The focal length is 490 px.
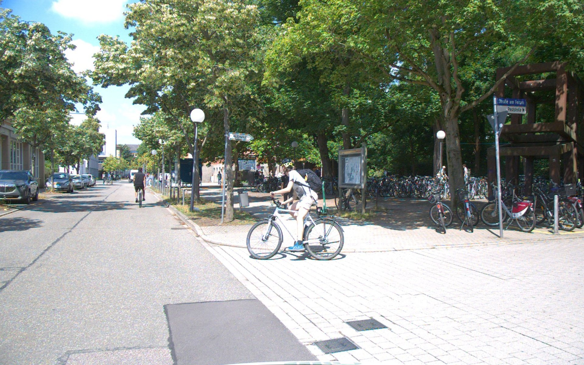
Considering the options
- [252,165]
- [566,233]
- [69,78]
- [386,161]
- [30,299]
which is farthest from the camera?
[252,165]

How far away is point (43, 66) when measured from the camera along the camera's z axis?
18.9m

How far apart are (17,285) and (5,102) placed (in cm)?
1400

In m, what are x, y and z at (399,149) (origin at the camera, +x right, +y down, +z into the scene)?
(10.67, -3.01, 51.13)

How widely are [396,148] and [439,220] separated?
40346 millimetres

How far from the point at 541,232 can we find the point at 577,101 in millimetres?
12617

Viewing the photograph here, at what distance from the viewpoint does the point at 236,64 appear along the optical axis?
1430 centimetres

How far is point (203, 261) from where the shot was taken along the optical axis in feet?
28.7

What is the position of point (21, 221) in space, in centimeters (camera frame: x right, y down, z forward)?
(-936, 136, 1671)

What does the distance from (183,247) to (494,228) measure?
7304 millimetres

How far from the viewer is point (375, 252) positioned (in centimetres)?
924

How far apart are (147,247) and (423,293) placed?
625cm

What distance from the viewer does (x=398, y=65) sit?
14.0 metres

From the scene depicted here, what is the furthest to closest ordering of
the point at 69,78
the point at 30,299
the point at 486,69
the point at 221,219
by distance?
the point at 486,69
the point at 69,78
the point at 221,219
the point at 30,299

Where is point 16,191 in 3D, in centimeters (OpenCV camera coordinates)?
(-1386, 55, 2430)

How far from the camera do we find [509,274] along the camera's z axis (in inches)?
282

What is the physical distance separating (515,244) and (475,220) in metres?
2.66

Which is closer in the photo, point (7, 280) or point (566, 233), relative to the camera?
point (7, 280)

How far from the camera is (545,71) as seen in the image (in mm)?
16413

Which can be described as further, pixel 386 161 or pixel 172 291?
pixel 386 161

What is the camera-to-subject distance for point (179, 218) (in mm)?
18029

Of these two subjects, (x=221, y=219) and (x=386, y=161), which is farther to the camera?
(x=386, y=161)

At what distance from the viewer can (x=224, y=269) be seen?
27.0ft
